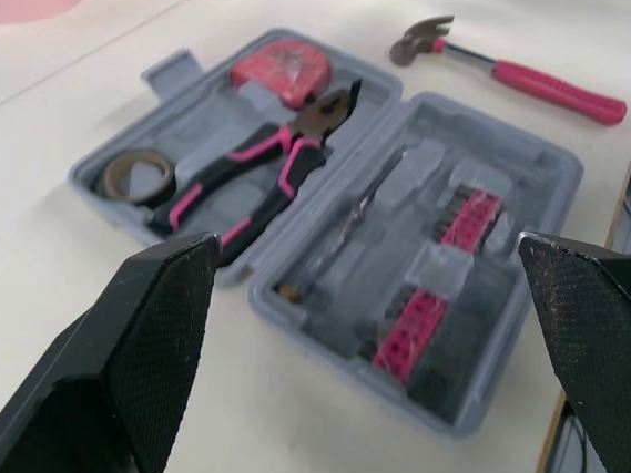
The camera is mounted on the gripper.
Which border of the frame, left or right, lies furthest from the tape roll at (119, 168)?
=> right
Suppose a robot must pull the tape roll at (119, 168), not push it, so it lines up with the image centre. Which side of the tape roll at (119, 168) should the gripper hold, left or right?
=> right
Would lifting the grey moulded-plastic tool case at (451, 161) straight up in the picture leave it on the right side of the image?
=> yes
